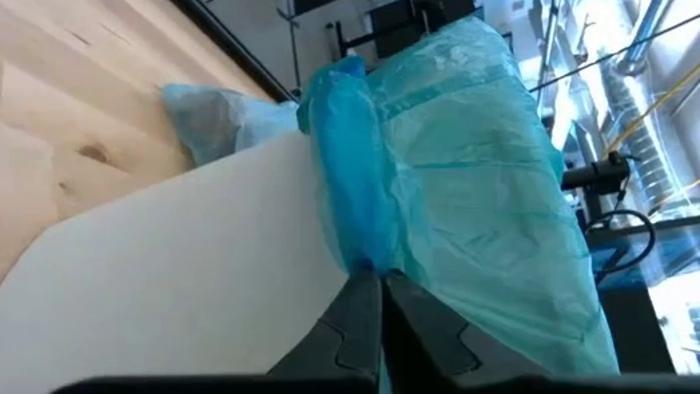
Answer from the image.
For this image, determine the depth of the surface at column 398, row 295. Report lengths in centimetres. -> 8.5
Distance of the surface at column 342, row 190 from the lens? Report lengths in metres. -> 0.118
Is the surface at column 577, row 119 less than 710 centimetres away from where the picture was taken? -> yes
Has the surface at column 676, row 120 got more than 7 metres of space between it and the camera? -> no
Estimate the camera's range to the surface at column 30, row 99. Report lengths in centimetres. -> 29.2
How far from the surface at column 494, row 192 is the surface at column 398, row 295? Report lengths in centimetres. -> 6.8
